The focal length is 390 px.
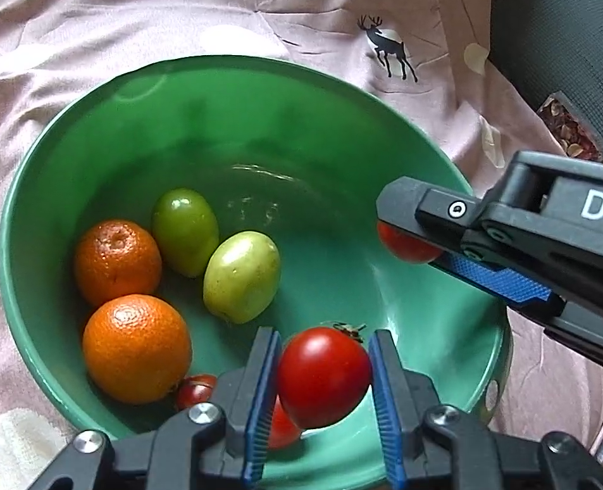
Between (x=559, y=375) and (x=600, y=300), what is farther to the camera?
(x=559, y=375)

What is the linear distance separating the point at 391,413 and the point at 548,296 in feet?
0.26

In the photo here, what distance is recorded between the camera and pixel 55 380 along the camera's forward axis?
8.6cm

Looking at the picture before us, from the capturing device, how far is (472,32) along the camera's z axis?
488 mm

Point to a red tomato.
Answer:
[323,375]

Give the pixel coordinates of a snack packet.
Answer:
(568, 128)

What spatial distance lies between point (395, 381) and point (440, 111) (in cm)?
40.6

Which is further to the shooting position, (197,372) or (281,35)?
(281,35)

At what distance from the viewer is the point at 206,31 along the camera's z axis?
1.085 feet

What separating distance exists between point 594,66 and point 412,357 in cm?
59.7

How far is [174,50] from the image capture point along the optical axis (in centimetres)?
29.9

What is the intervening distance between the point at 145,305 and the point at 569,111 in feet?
1.86

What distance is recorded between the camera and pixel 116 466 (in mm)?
68

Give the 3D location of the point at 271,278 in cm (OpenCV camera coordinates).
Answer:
(-1.4, 1.5, 18.1)

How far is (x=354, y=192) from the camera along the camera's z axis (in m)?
0.24

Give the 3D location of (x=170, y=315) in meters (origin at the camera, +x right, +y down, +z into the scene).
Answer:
(-0.053, 0.028, 0.147)

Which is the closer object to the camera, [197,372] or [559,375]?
[197,372]

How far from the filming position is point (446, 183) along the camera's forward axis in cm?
19.1

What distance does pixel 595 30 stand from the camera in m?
0.45

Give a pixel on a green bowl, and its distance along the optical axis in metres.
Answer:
(87, 159), 0.161 metres
